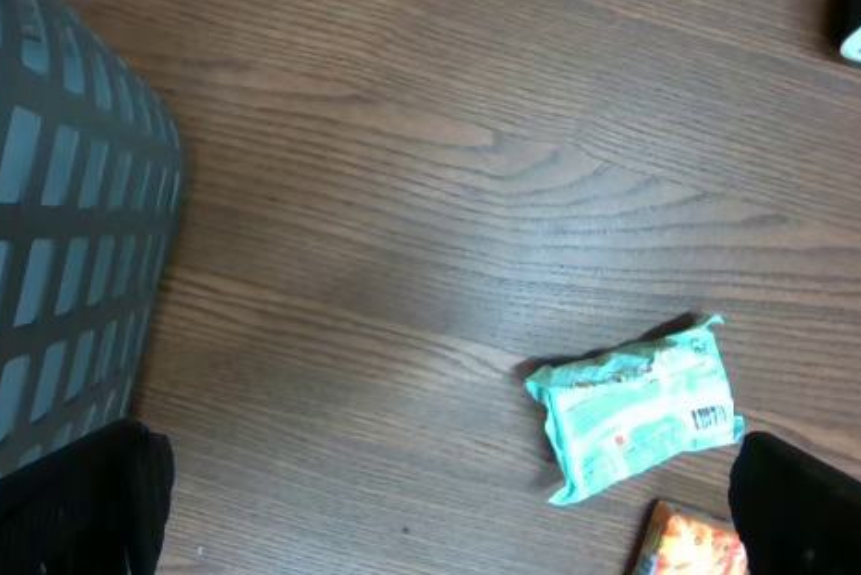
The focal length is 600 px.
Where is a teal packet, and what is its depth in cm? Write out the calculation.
Position in the image: (636, 402)
Edge pixels: (618, 348), (653, 467)
Size in the image = sqrt((653 - 618)**2 + (467 - 348)**2) = 124 px
Actual size ~ 7.0 cm
Distance = focal length * actual size / size in the image = 600 * 7.0 / 124 = 33.9 cm
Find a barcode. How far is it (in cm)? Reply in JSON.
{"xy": [710, 416], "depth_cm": 34.3}
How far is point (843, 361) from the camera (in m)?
0.371
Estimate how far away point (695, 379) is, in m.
0.338
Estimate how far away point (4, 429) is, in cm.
17.9
